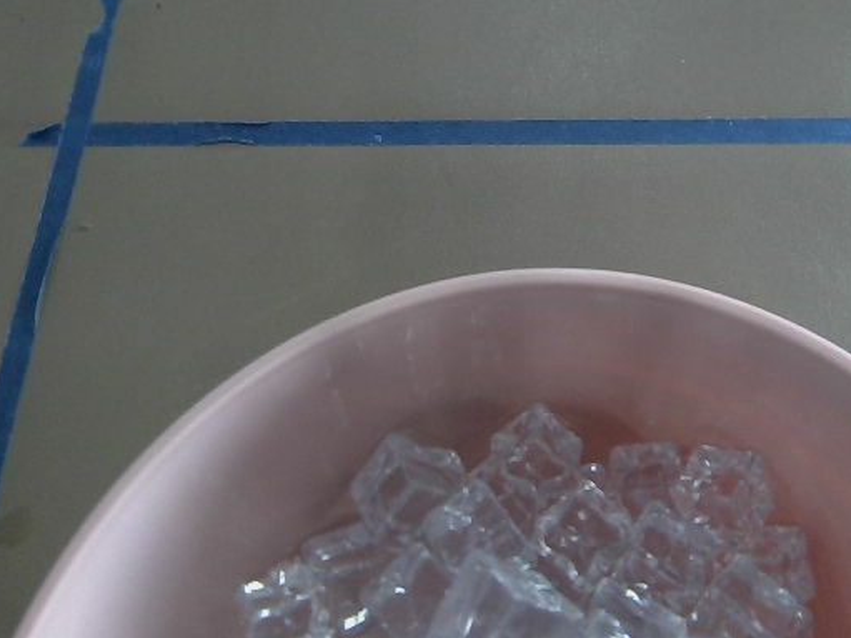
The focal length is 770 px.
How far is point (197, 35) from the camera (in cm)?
30.0
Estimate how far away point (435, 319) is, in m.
0.165
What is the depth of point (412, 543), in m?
0.188
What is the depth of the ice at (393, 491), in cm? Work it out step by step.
Actual size ≈ 2.5 cm
Endpoints: (365, 521), (435, 448)
Size in pixels = √((435 - 365)² + (521 - 448)²) = 101 px
Distance = focal length · actual size / size in pixels = 770 · 2.5 / 101 = 19.1 cm
